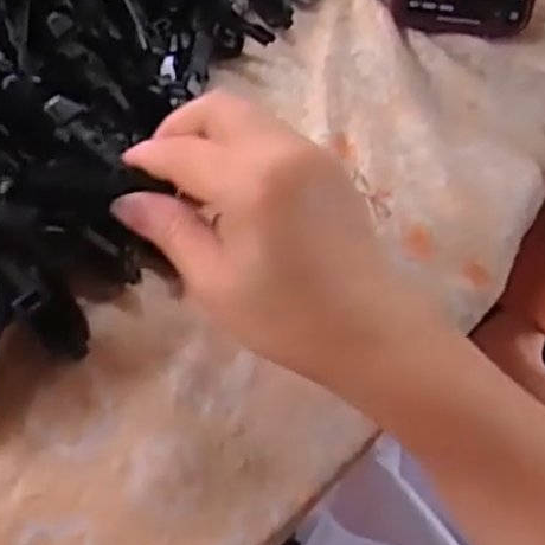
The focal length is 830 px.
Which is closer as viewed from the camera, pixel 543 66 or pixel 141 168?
pixel 141 168

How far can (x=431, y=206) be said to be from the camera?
1.285 ft

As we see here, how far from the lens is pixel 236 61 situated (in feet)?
1.387

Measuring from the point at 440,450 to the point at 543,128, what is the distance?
19.4 cm

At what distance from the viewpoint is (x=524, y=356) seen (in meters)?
0.806

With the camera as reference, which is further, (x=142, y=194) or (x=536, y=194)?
(x=536, y=194)

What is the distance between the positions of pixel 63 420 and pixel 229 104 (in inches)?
5.37

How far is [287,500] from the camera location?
320 mm

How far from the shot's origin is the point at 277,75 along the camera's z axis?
1.385 ft

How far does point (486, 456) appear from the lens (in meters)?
0.303

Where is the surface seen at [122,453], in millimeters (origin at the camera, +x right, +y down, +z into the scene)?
(-58, 69, 318)

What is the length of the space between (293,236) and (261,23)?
0.642 ft

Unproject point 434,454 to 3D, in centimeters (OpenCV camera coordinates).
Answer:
(5.7, 6.5, 30.7)

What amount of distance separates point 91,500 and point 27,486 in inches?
0.95

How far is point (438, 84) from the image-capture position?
1.418 feet

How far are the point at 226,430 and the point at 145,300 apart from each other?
0.215 feet

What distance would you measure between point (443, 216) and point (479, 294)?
4.1 cm

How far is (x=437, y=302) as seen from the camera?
0.360 meters

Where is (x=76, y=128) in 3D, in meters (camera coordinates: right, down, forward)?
(-0.076, -0.056, 0.312)

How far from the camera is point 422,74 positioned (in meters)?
0.435
